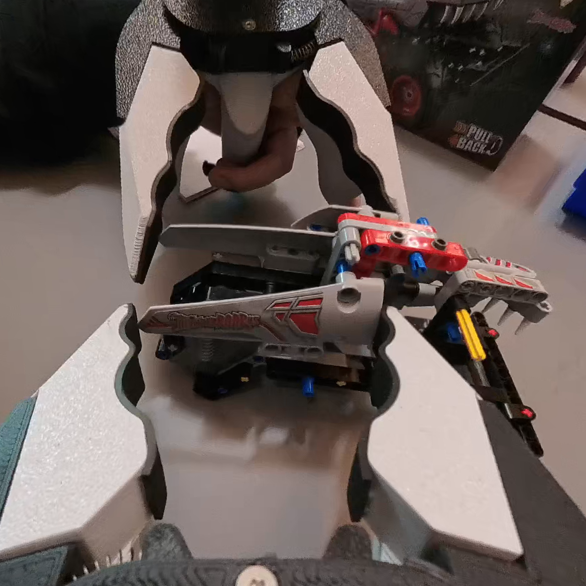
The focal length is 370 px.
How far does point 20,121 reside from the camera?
0.249 meters

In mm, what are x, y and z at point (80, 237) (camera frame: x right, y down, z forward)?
(-143, -34, 236)

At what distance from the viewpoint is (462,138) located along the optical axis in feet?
1.175

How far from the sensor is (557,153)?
1.296ft

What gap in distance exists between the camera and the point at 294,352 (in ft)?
0.469

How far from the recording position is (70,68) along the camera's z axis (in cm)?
24.0

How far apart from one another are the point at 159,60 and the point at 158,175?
5.4 cm

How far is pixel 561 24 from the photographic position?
0.944 ft

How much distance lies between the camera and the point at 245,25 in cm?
17.5

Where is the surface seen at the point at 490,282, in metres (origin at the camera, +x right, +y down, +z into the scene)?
(0.078, -0.002, 0.158)

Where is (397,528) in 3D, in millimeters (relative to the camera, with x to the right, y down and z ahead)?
(19, 44, 64)

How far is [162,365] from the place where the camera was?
18.8cm

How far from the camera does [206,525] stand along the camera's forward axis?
0.145m

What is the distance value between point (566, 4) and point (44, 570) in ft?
1.266
